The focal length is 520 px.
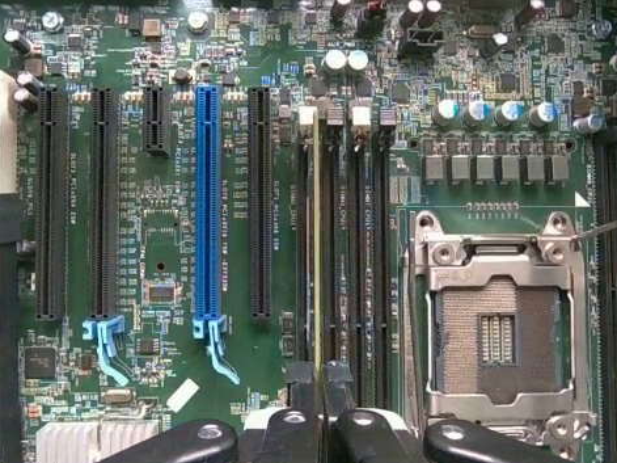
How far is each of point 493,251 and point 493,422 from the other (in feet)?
0.225

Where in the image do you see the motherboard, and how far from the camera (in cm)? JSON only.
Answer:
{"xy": [148, 224], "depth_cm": 20.6}

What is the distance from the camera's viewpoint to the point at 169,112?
0.206 metres

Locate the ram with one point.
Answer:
[318,235]

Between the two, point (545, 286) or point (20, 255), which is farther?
point (545, 286)

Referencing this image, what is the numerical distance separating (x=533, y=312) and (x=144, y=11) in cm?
20.3

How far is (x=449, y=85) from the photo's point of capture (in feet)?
0.711

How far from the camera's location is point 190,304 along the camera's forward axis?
0.679 ft

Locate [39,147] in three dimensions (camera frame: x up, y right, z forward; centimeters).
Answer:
(3.3, -10.6, 19.7)

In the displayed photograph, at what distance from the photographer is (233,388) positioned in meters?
0.208

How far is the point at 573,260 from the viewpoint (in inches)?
8.52

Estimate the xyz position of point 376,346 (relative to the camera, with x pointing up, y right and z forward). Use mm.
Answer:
(-46, 27, 210)

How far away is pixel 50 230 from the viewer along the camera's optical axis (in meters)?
0.196

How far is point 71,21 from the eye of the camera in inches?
8.08

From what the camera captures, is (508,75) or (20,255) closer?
(20,255)

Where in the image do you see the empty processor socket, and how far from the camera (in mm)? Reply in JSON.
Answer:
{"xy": [495, 336], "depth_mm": 214}

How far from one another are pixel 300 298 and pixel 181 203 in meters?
0.061

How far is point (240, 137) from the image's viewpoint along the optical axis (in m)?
0.210

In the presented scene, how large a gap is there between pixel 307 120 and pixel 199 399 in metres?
0.118
